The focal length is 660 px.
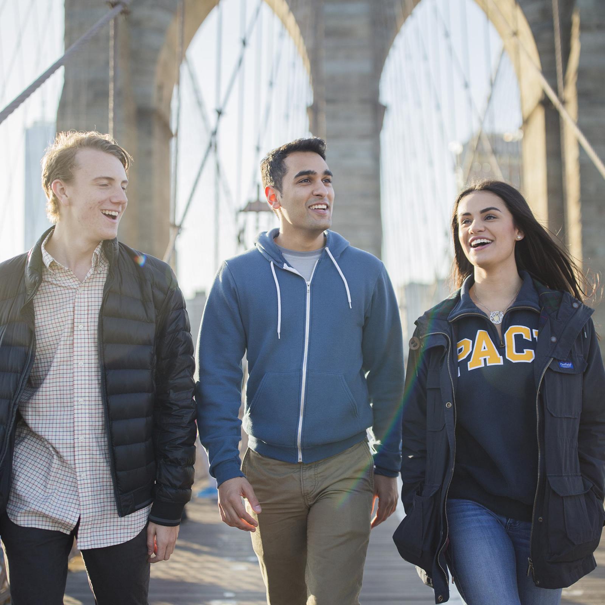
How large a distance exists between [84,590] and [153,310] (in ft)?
5.55

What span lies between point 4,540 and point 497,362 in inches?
43.8

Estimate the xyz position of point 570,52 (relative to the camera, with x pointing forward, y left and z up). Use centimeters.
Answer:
(636, -256, 239)

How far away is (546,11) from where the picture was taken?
669 cm

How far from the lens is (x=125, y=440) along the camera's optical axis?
1.38 m

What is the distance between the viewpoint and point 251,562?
304 centimetres

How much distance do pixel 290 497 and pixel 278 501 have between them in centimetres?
3

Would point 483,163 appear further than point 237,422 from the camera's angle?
Yes

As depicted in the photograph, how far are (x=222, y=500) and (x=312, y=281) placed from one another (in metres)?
0.58

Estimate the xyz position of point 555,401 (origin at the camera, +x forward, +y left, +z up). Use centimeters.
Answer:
(140, -53, -21)

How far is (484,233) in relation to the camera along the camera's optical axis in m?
1.62

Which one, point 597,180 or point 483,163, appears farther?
point 483,163

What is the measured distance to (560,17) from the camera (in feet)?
21.1

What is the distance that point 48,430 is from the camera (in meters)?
1.39

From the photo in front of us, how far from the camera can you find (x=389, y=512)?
173 cm

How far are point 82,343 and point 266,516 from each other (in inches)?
24.1

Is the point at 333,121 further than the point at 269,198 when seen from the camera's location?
Yes

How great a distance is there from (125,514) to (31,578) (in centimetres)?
21

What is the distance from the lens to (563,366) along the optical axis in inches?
55.7

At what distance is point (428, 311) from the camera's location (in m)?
1.63

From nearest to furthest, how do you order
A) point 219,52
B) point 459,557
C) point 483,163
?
1. point 459,557
2. point 219,52
3. point 483,163

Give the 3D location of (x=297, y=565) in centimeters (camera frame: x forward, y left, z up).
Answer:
(163, 1, -65)

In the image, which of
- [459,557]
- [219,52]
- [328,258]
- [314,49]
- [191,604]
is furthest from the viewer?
[314,49]
